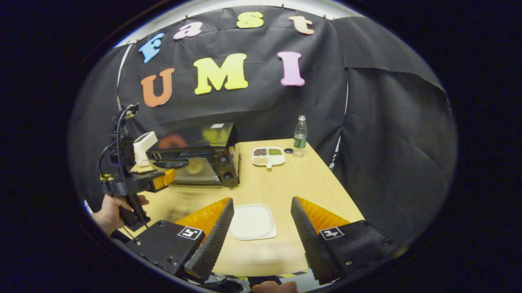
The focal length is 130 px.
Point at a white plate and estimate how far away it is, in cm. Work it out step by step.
Pixel: (276, 159)
Edge pixels: (251, 157), (284, 157)
Size in the image = 284 − 251 = 33 px
Actual size ≈ 15.4 cm
Depth = focal length × actual size ÷ size in the image = 130 × 15.4 ÷ 33 = 60.7 cm
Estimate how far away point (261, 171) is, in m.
0.542
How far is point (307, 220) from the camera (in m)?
0.091
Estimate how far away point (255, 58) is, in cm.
64.4
